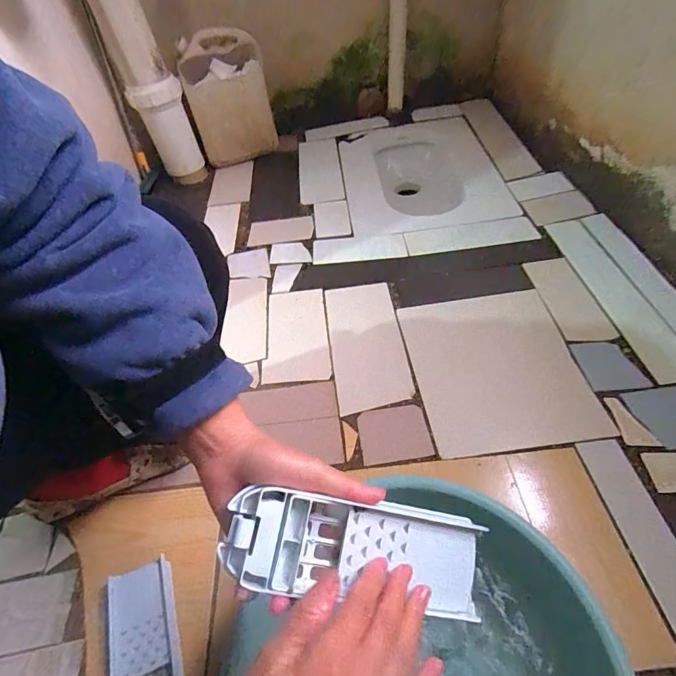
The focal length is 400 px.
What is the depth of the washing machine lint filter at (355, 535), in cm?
28.9
